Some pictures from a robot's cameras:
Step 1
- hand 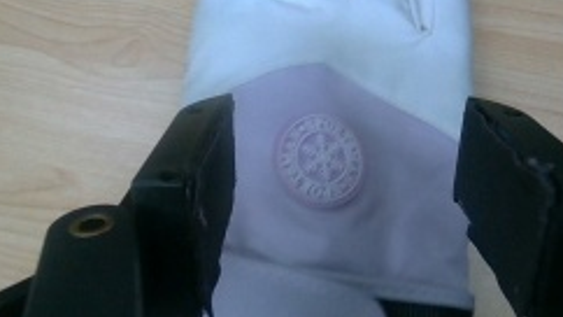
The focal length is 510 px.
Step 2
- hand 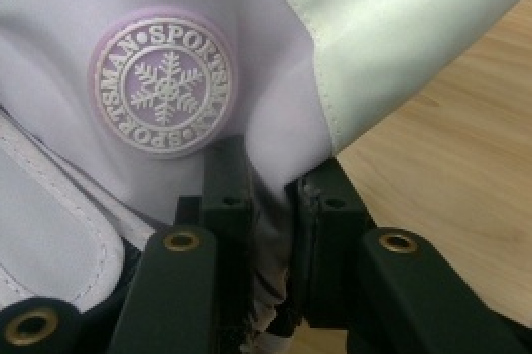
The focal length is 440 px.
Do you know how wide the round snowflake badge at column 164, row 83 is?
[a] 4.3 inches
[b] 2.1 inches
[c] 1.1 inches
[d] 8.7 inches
[c] 1.1 inches
